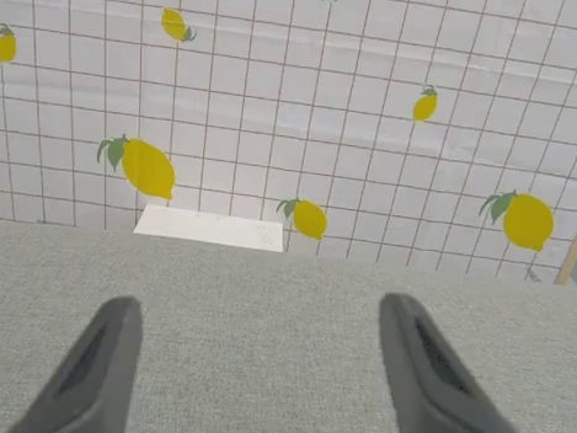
What's the depth of the spot at pixel (115, 145) in this frame?
90.2 centimeters
Which is the more distant of the spot at pixel (533, 333) and the spot at pixel (194, 38)?
the spot at pixel (194, 38)
Can you estimate how far the spot at pixel (91, 83) is from the spot at pixel (115, 145)?
9.7 centimeters
What's the distance from my viewpoint to the spot at pixel (267, 70)?
85.8 centimeters
Measure the spot at pixel (187, 123) to the spot at pixel (194, 38), straight line.
12.0 centimeters
Does the spot at pixel (187, 123) lie beyond 200 centimeters of the camera?
no
